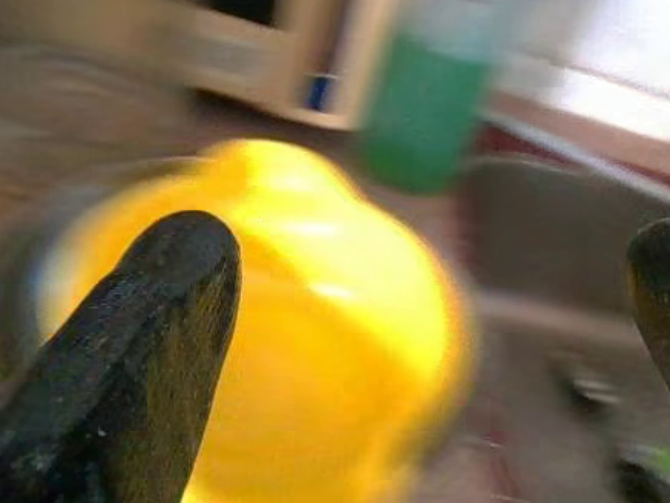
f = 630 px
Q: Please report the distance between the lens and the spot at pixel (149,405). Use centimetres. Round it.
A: approximately 7 cm
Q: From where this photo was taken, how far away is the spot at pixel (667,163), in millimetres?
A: approximately 469 mm
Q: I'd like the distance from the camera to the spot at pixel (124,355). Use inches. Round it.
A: approximately 3 in
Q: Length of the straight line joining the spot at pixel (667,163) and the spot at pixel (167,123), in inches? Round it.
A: approximately 15 in
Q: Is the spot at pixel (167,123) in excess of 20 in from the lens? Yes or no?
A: no
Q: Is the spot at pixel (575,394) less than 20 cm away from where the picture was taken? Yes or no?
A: no
